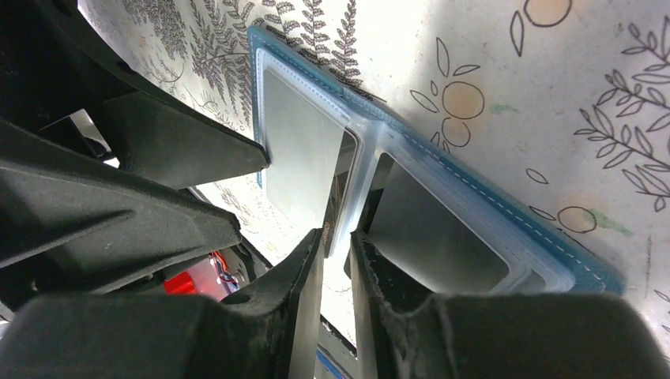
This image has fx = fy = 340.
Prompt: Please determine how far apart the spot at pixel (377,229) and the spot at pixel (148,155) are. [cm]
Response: About 12.1 cm

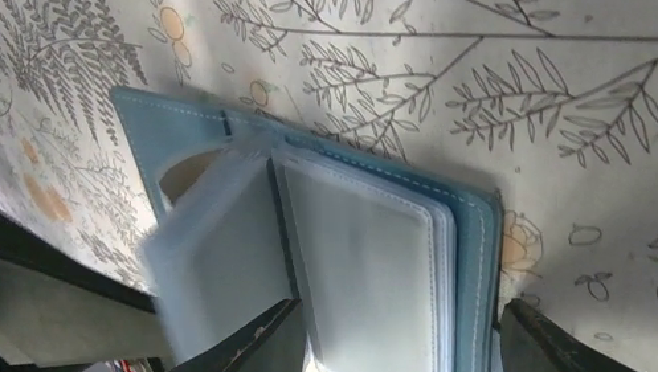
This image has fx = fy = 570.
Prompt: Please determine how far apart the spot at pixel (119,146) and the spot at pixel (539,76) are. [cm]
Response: About 22.4 cm

